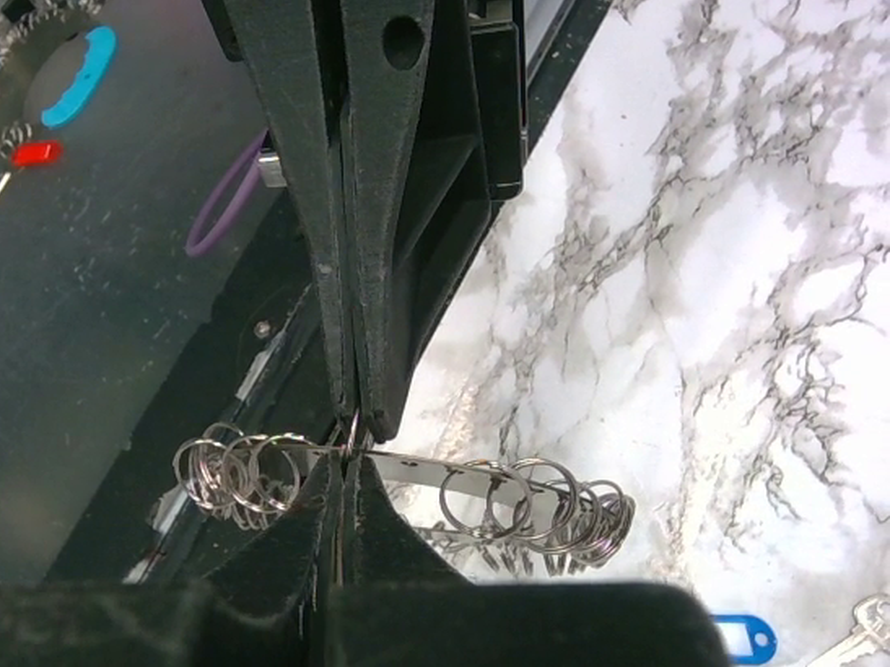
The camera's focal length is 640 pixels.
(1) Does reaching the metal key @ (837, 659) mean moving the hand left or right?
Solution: right
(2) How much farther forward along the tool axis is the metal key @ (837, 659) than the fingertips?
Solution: 0.009 m
